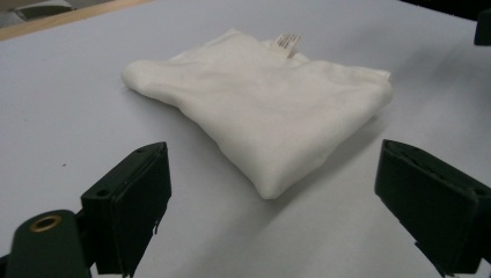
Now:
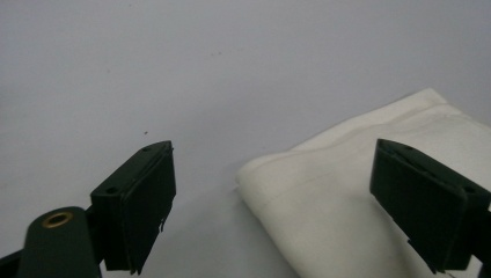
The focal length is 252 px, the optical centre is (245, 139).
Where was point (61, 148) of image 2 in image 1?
out of view
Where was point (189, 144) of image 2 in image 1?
[106, 166]
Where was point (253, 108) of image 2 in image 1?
[160, 129]
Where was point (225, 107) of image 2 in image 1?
[137, 132]
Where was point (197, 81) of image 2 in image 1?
[113, 115]
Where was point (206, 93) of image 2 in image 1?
[121, 123]
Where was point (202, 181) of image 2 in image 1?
hidden
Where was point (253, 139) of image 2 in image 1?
hidden
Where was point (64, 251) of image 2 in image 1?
on the gripper
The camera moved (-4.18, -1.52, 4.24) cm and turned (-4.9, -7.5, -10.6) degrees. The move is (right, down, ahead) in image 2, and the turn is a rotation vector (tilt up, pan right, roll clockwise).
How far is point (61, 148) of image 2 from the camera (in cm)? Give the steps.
Same point in image 1: out of view, so can't triangulate
Estimated depth ≈ 13.9 cm
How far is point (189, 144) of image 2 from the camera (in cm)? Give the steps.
Same point in image 1: (106, 166)
Lens distortion: small
With the camera's turn undone = (106, 166) rotated by (4.9, 7.5, 10.6) degrees = (146, 122)
Parallax in x = 146 − 189 = -43 px
Pixels from centre = 146 − 245 = -99 px
Depth = (focal length × move right − pixels from centre × move ahead) ÷ parallax = (252 × (-4.18) − (-99) × 4.24) ÷ (-43) = (-1053.36 − (-419.76)) ÷ (-43) = -633.6 ÷ (-43) = 14.7 cm
